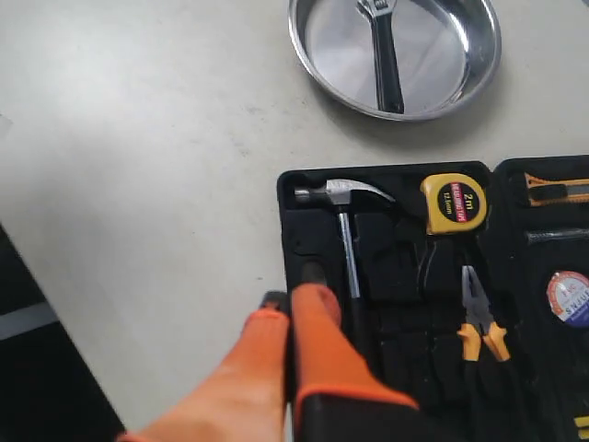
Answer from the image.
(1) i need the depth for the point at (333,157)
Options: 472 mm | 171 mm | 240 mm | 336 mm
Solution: 472 mm
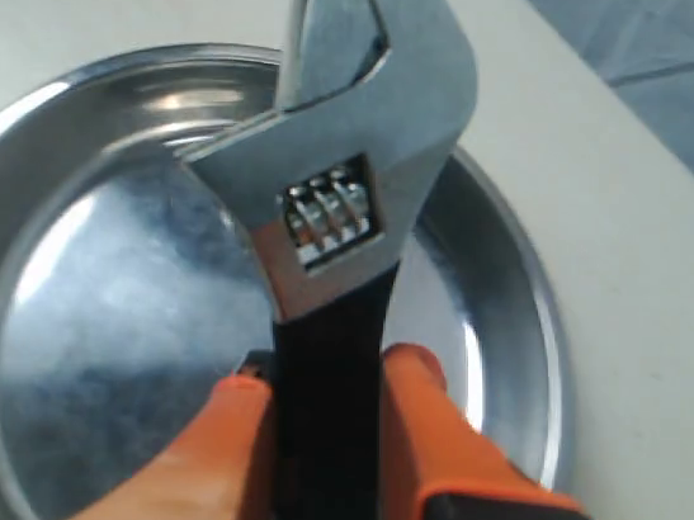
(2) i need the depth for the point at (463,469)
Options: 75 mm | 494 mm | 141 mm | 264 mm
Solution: 75 mm
